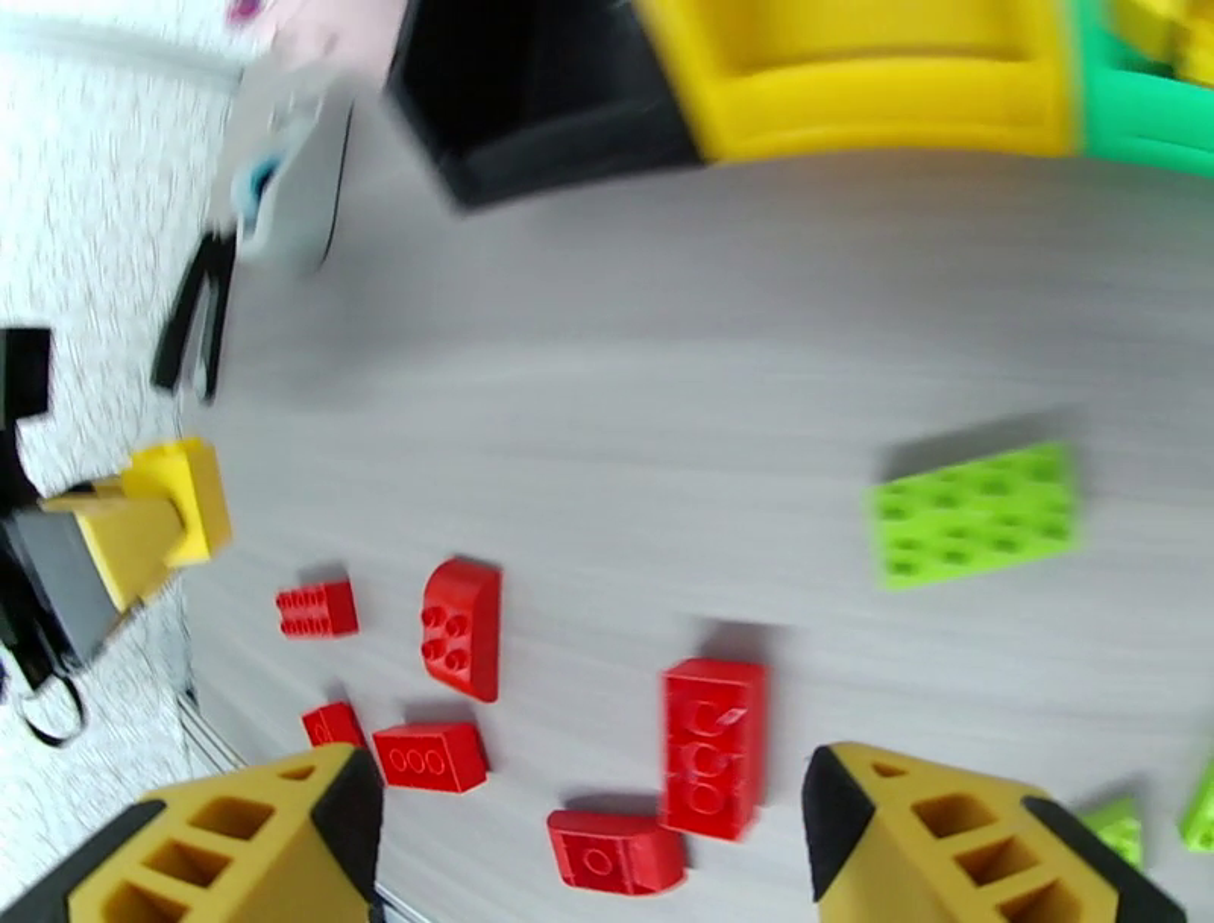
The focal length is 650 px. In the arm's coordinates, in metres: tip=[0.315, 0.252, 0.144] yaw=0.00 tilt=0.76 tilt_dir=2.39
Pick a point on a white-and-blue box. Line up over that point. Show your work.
White-and-blue box: at (295, 181)
Going straight down, the gripper lands at: (839, 619)
Offset right in the picture ≈ -0.297 m
Offset up in the picture ≈ 0.232 m
Picture right, in the arm's axes = (cos(yaw), sin(yaw)) = (cos(0.00), sin(0.00)) = (1.000, 0.000)
Picture up, in the arm's axes = (-sin(yaw), cos(yaw)) = (0.000, 1.000)
Move = offset right × picture right + offset up × picture up = -0.297 × (1.000, 0.000) + 0.232 × (0.000, 1.000) = (-0.297, 0.232) m
Target = tip + move = (0.315, 0.252) + (-0.297, 0.232) = (0.018, 0.484) m
Length of the move = √((-0.297)² + 0.232²) = 0.377 m
Lined up before the move (within 0.02 m)? 0.377 ≥ 0.02, so no
